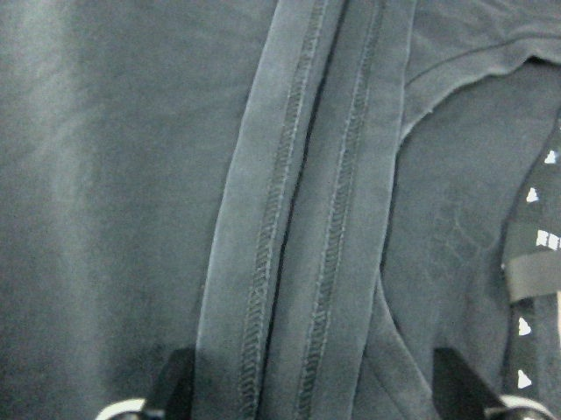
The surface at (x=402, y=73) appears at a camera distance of 19.7 cm.
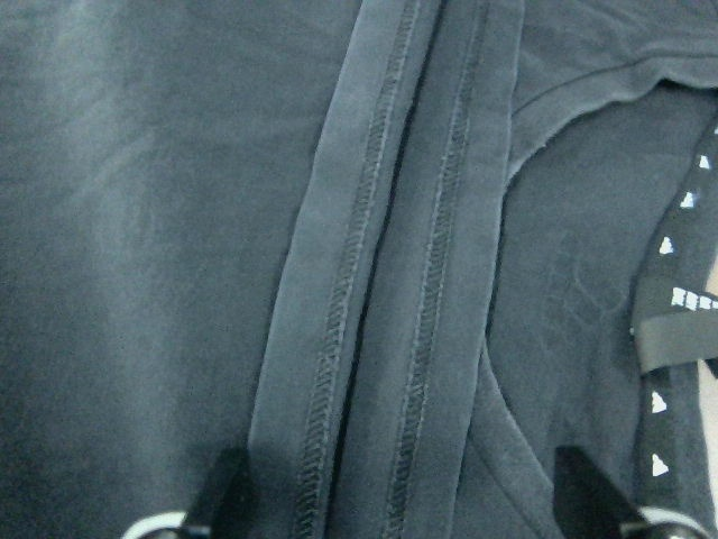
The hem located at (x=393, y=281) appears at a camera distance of 16.7 cm.
